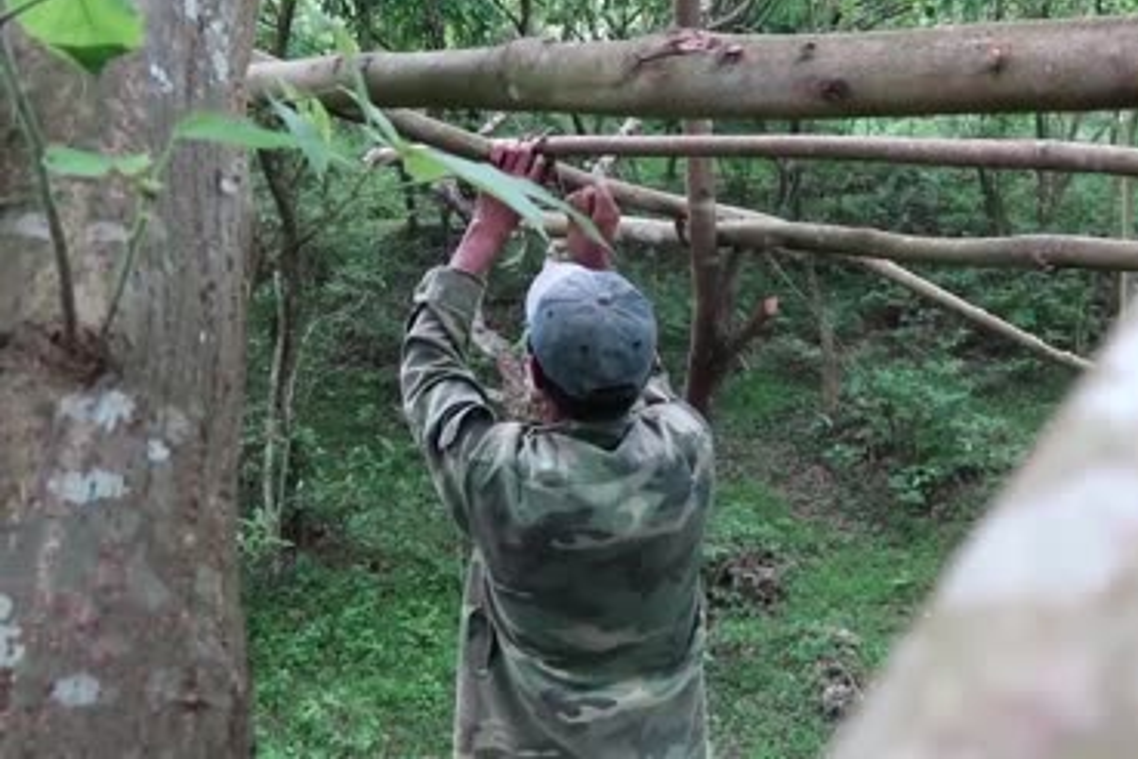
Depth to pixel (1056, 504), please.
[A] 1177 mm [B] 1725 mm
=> [B]
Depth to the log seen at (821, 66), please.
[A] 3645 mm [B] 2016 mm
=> [A]
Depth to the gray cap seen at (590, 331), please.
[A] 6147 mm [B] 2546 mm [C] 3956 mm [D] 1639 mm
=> [C]
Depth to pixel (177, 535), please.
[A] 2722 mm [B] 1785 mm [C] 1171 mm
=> [A]
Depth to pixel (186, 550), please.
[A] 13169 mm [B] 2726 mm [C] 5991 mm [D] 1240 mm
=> [B]
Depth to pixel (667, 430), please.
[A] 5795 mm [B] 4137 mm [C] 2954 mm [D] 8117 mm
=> [B]
